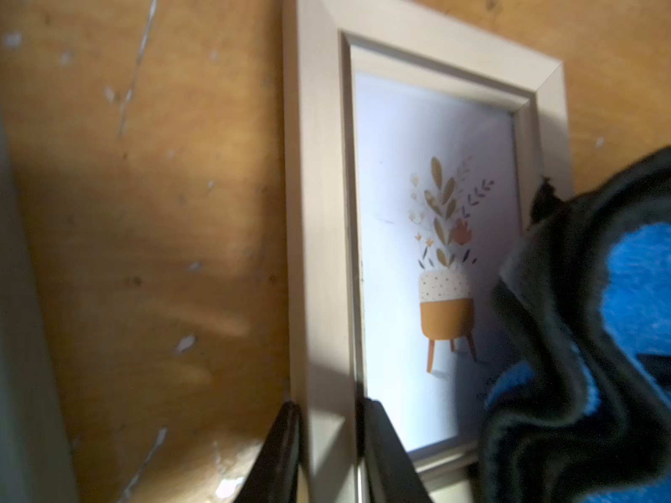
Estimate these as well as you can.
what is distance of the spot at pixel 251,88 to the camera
The range from the camera to the spot at pixel 251,88 is 103 mm.
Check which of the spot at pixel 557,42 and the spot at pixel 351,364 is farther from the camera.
Of the spot at pixel 557,42 and the spot at pixel 351,364, the one farther from the camera is the spot at pixel 557,42.
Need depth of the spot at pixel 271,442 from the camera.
The spot at pixel 271,442 has a depth from the camera of 72 mm.
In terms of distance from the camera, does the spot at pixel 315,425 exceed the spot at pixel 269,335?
nope
